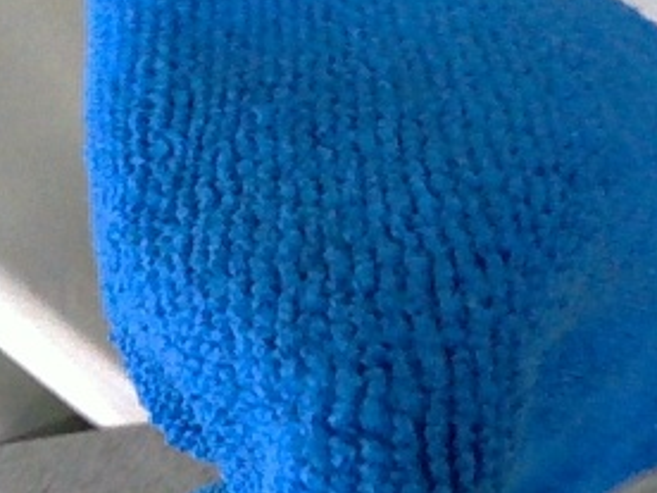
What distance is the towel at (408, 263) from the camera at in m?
0.077
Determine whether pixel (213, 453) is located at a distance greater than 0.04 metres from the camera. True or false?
true
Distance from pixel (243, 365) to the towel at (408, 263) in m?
0.016
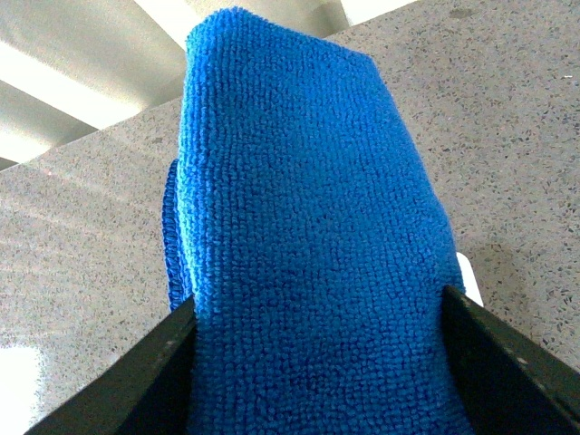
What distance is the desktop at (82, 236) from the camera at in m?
0.366
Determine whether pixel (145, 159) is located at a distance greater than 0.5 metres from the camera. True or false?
false
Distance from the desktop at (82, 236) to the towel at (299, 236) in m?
0.349
